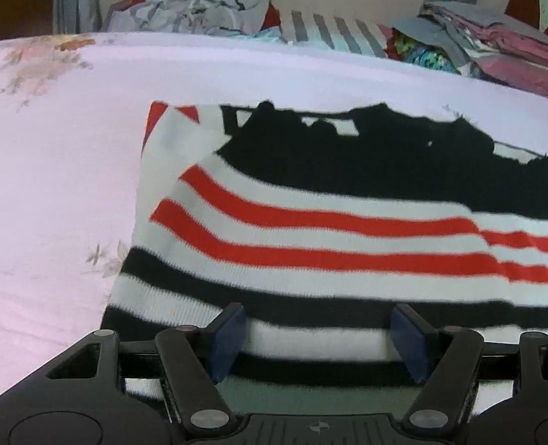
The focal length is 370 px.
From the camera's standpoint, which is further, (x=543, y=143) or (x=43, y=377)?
(x=543, y=143)

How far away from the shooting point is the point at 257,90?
1.188 ft

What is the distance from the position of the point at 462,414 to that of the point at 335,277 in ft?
0.47

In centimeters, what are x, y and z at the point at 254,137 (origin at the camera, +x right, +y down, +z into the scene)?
(-1.6, -6.5, 28.2)

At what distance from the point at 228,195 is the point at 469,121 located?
1.006ft

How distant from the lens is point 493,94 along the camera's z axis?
0.45 metres

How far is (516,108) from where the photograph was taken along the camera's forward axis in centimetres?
43.0

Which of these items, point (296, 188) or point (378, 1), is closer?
point (296, 188)

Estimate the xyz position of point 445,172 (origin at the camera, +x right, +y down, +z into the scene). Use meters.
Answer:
(0.144, -0.042, 0.288)

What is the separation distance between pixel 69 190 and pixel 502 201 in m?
0.34

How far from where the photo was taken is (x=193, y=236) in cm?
20.8

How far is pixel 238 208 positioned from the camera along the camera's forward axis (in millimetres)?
236

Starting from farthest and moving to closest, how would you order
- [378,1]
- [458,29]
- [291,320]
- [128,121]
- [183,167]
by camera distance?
[378,1] → [458,29] → [128,121] → [183,167] → [291,320]

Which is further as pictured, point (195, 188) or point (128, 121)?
point (128, 121)

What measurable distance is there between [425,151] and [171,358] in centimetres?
29.4

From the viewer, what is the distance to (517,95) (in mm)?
466

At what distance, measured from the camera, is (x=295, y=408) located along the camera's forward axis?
15.0cm

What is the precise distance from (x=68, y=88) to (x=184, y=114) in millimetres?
171

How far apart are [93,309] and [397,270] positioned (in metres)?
0.17

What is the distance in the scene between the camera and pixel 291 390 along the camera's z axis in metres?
0.16

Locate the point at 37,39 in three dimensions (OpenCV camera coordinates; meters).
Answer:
(-0.375, -0.275, 0.435)

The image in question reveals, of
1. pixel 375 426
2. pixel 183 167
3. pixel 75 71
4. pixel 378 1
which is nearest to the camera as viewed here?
pixel 375 426

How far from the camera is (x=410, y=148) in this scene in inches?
12.30
